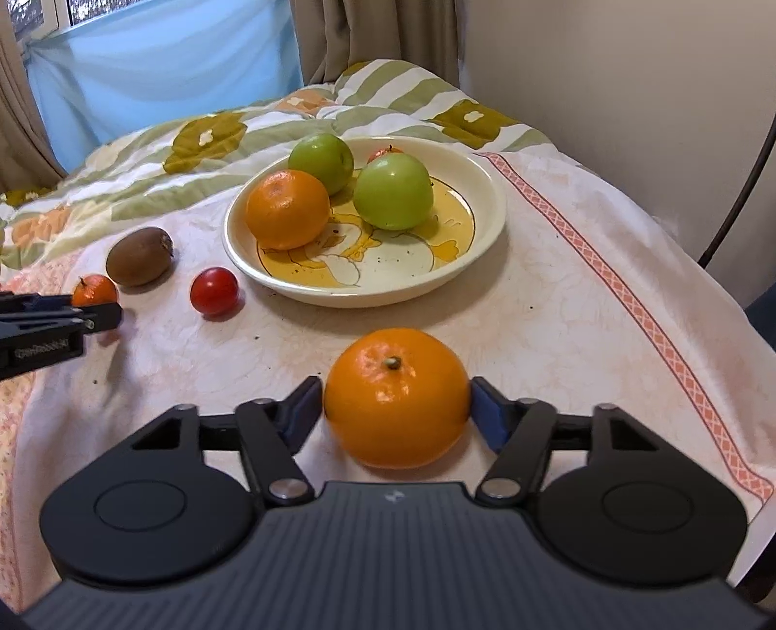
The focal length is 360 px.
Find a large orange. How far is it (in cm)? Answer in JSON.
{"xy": [396, 398], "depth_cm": 11.4}
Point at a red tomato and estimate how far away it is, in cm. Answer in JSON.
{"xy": [215, 291], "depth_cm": 20.6}
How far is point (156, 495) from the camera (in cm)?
4.6
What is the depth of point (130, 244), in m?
0.228
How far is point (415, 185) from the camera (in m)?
0.225
